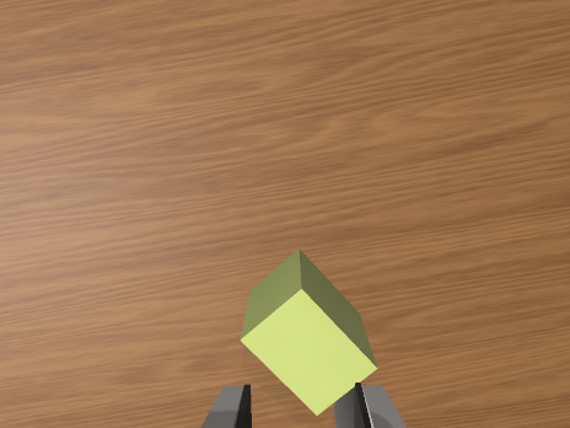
In camera coordinates, the block located at column 307, row 333 has a depth of 181 millimetres.
In this image, the depth of the point at column 318, row 300 is roughly 184 millimetres.
The point at column 527, row 62 appears at a camera distance of 202 millimetres.
The camera sees the point at column 119, row 220 at a depth of 222 millimetres.
The camera sees the point at column 554, row 228 at a depth of 220 millimetres.
The point at column 527, row 62 lies at a distance from the point at column 119, row 220 of about 203 millimetres.
The distance separating the point at column 554, row 228 and the block located at column 307, row 333 is roughly 136 millimetres.
From the lens, the point at column 256, row 5 is about 198 millimetres away.
